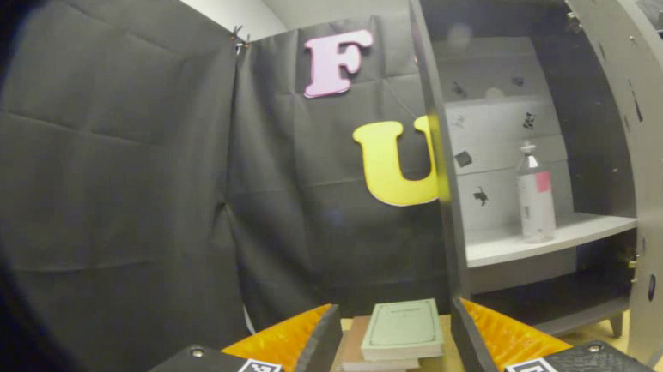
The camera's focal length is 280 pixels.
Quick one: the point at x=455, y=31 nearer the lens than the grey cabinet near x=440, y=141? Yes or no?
No

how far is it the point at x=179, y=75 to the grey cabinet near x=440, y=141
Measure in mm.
Roughly 989 mm

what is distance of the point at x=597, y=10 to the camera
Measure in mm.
Roughly 217 mm

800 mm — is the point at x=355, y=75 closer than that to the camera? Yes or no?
No

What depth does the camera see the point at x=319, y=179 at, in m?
Roughly 0.990 m

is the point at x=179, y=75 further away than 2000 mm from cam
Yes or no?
No

